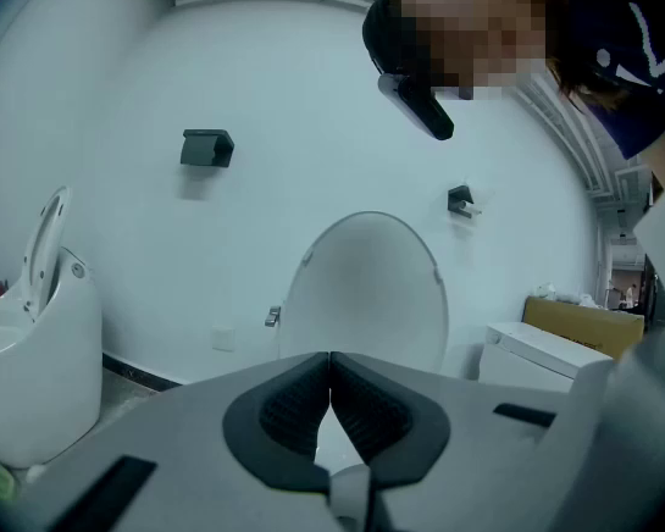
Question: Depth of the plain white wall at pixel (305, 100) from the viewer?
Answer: 67.7cm

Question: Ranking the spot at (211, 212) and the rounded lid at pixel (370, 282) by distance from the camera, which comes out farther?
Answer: the spot at (211, 212)

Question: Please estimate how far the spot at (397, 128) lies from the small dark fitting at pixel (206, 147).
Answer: 85.5cm

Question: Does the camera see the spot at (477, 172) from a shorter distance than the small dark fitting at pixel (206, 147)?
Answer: no

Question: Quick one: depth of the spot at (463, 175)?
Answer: 85.6cm

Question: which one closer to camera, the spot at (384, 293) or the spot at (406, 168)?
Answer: the spot at (384, 293)

